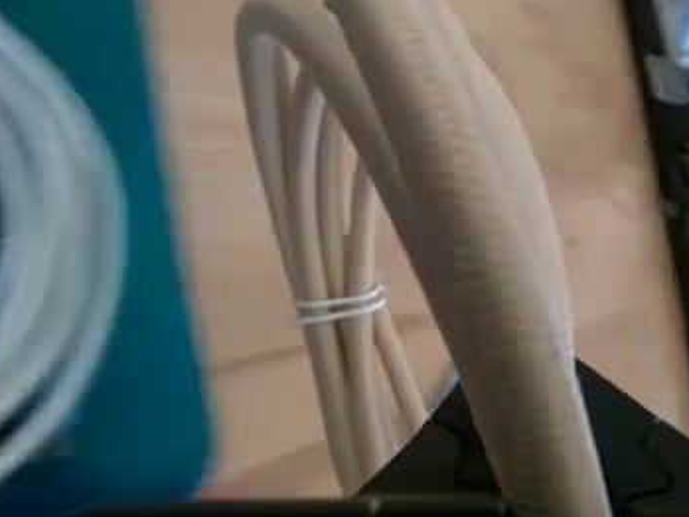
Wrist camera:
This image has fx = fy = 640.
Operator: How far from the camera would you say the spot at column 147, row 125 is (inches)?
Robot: around 9.2 in
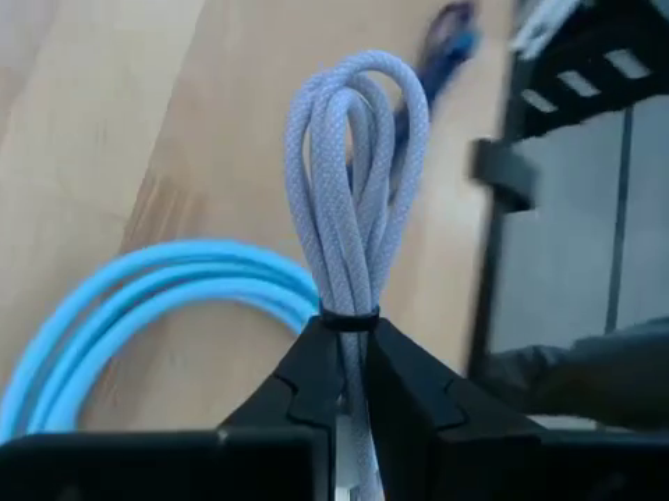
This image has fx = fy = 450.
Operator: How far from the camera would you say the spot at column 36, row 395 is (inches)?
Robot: around 5.3 in
